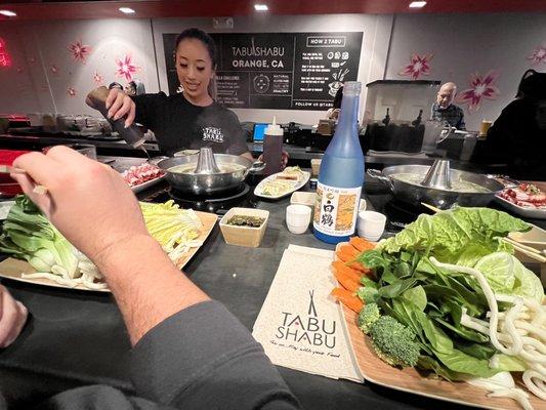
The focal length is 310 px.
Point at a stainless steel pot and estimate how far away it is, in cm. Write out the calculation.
Position in the image: (435, 193)
Edge pixels: (368, 173), (501, 190)
Size in the image = sqrt((501 - 368)**2 + (190 - 173)**2) = 134 px
Physical size ~ 29.6 cm
Distance from the camera = focal length * physical size / size in the image = 310 * 29.6 / 134 = 68.5 cm
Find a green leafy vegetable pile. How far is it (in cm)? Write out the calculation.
Position in the image: (445, 291)
Edge pixels: (400, 365), (492, 209)
Size in the image = sqrt((492 - 400)**2 + (365 - 209)**2) = 181 px
Physical size ~ 25.2 cm
Distance from the camera = focal length * physical size / size in the image = 310 * 25.2 / 181 = 43.2 cm
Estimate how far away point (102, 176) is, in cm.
39.7
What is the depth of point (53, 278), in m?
0.491
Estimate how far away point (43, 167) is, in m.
0.384
